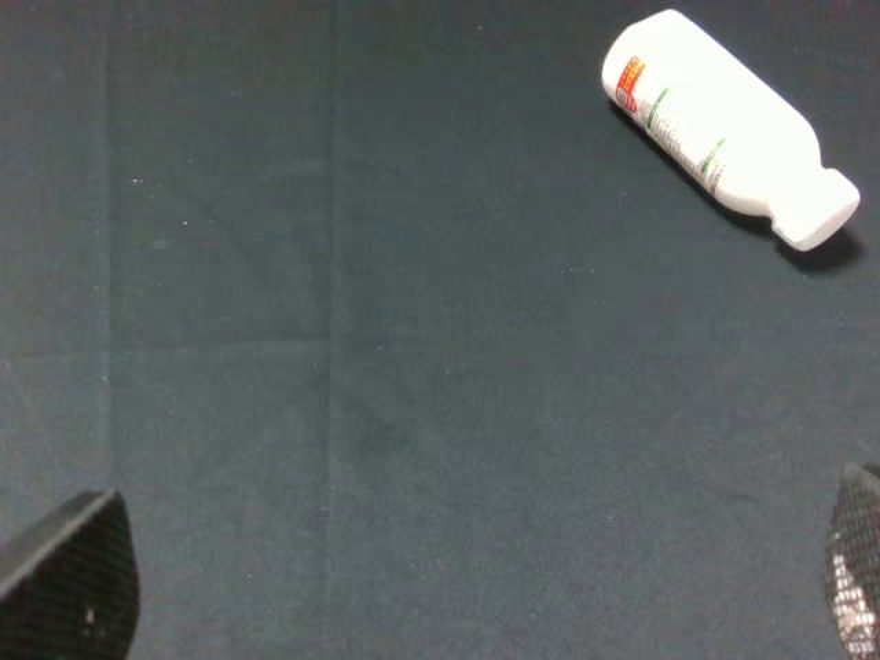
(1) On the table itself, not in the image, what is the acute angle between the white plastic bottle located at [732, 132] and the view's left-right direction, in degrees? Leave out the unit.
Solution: 55
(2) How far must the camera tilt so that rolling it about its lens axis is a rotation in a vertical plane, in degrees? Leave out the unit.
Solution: 59
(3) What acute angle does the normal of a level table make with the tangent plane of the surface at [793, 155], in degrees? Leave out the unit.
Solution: 70
